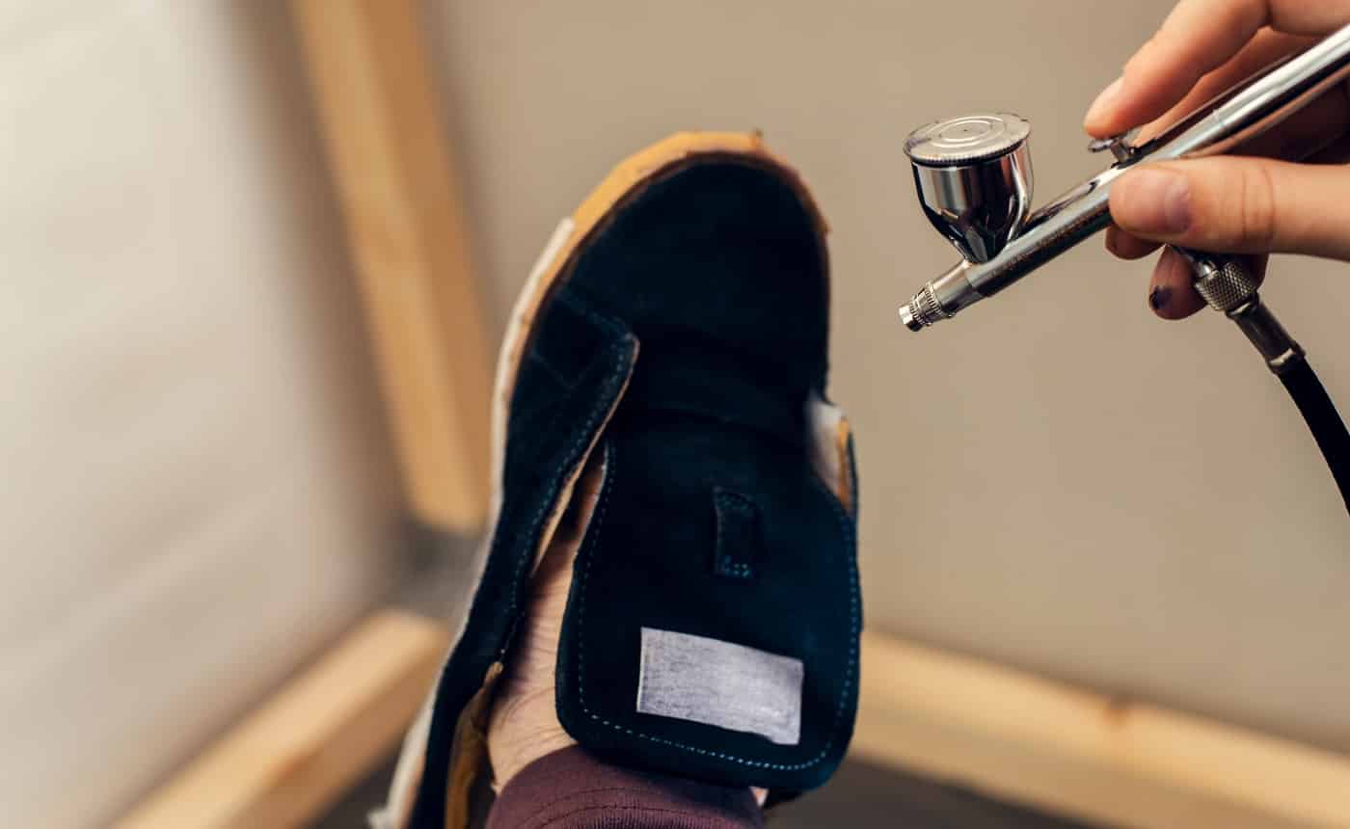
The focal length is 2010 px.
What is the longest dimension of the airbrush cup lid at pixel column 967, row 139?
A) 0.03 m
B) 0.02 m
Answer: A
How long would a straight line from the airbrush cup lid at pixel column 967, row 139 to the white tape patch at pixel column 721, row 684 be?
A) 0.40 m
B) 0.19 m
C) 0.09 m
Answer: B
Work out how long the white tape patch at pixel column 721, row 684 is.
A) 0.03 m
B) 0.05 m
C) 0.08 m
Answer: B
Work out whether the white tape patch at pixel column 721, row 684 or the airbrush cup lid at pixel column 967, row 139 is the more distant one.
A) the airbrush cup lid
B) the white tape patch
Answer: B
